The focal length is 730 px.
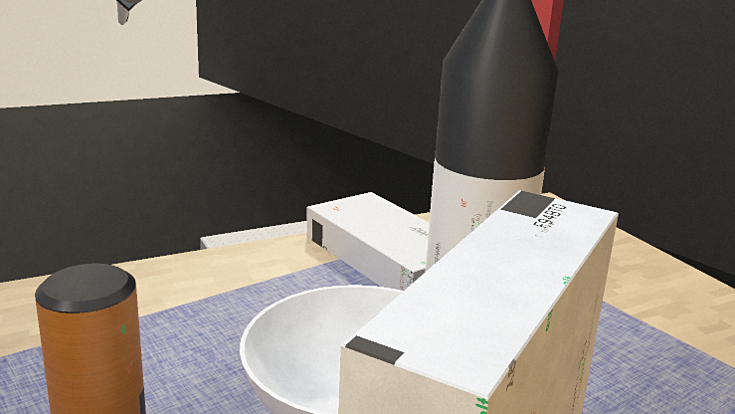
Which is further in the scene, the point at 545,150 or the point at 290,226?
the point at 290,226

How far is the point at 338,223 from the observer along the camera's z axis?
2.469 ft

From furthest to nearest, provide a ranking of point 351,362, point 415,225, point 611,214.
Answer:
point 415,225 > point 611,214 > point 351,362

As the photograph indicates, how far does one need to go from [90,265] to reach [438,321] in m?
0.25

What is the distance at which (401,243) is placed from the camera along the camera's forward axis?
28.15 inches

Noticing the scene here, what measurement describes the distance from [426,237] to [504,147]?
0.695 ft

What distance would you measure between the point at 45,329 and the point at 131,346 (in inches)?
1.85

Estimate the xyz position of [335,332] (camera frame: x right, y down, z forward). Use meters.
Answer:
(-0.025, 0.099, 0.580)

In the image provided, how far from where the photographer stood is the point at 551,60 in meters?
0.54

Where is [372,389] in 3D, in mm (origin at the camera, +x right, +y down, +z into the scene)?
(2, 63, 257)

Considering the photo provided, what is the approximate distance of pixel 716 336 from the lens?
649 millimetres

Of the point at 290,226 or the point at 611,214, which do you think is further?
the point at 290,226

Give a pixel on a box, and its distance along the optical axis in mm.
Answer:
(372, 238), 723 mm

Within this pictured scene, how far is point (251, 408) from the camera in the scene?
0.53 meters

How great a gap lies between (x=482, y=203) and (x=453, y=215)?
2.7 cm

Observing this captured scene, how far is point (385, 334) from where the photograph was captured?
0.866 feet

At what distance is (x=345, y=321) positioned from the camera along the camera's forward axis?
1.913 ft

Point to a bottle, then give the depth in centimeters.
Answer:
(491, 109), 52.7 centimeters

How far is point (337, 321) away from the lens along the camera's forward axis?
0.58 m
